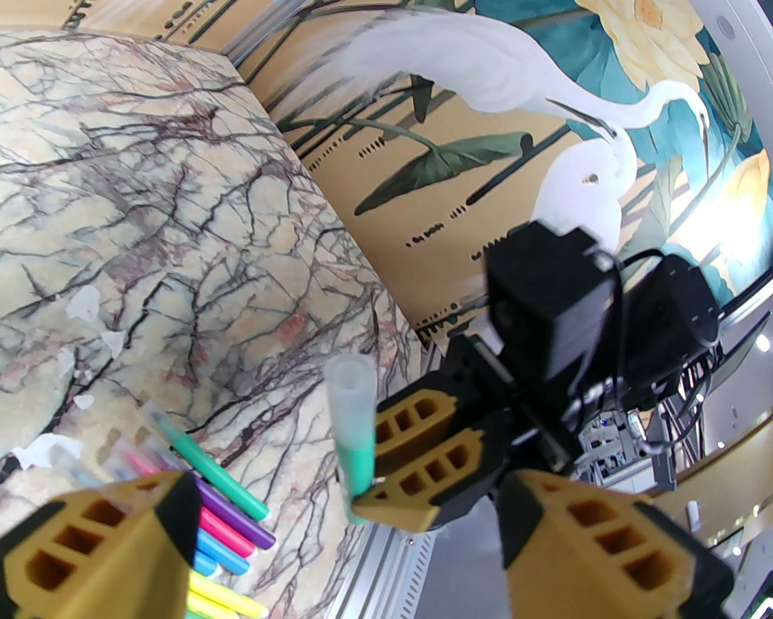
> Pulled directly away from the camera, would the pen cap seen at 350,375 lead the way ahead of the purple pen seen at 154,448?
No
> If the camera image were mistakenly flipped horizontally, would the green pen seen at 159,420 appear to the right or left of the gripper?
Right
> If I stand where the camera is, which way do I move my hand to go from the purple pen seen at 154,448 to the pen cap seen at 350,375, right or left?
Right
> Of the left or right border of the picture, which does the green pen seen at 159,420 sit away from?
Right
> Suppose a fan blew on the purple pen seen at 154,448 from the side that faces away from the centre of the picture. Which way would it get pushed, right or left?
Right
